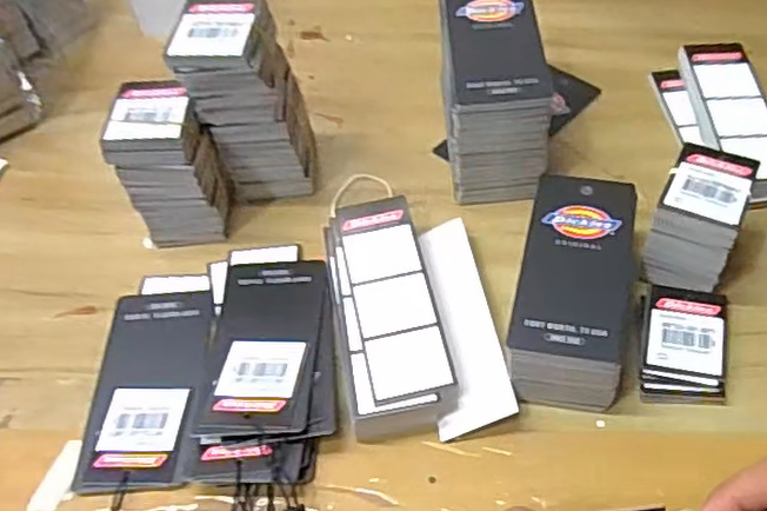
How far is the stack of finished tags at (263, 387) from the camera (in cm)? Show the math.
Edge pixels: (264, 263), (263, 484)
Physical size ≈ 10.6 cm
Apparent size = √((264 - 263)² + (484 - 263)²) = 221 px
Focal length ≈ 720 px
Distance = focal length · physical size / apparent size = 720 · 10.6 / 221 = 34.5 cm
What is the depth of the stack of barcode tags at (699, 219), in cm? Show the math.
Edge pixels: (720, 152), (675, 290)
Physical size ≈ 7.3 cm
Apparent size = √((720 - 675)² + (290 - 152)²) = 145 px
Distance = focal length · physical size / apparent size = 720 · 7.3 / 145 = 36.2 cm
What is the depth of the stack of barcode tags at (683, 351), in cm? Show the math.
Edge pixels: (683, 291), (683, 402)
Physical size ≈ 5.4 cm
Apparent size = 402 - 291 = 111 px
Distance = focal length · physical size / apparent size = 720 · 5.4 / 111 = 35.0 cm
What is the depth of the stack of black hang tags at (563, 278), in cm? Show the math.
Edge pixels: (591, 179), (559, 407)
Physical size ≈ 11.2 cm
Apparent size = √((591 - 559)² + (407 - 179)²) = 230 px
Distance = focal length · physical size / apparent size = 720 · 11.2 / 230 = 35.1 cm
